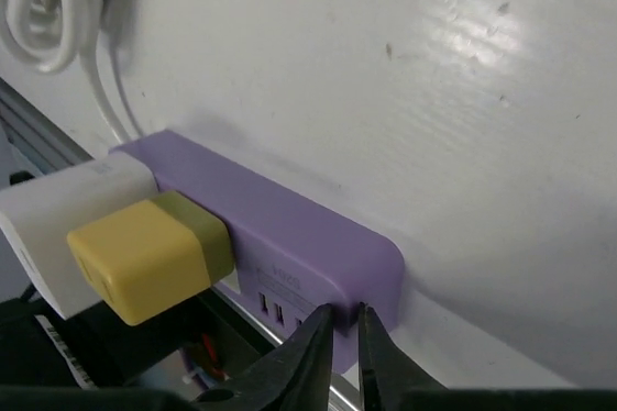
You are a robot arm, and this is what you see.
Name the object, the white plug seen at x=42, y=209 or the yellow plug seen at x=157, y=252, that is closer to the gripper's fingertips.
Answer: the yellow plug
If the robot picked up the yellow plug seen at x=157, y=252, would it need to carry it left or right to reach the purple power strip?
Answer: right
